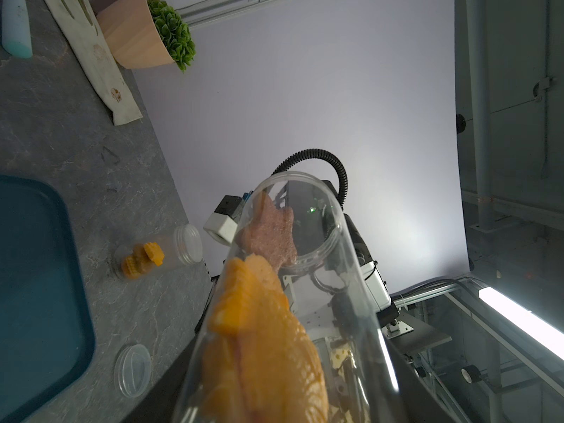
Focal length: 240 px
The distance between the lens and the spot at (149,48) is 0.509 metres.
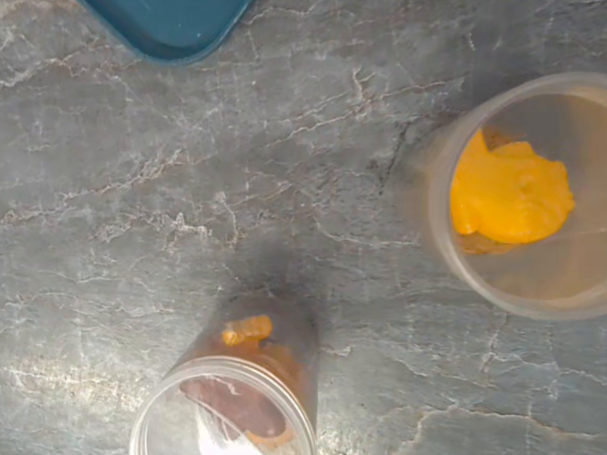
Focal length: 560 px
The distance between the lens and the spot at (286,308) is 0.299 metres.
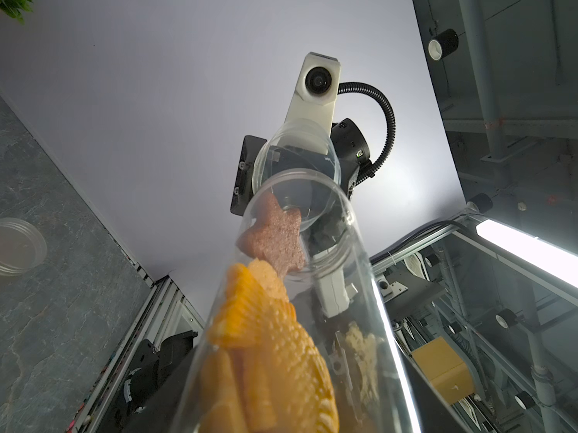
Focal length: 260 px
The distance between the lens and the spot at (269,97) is 0.649 metres.
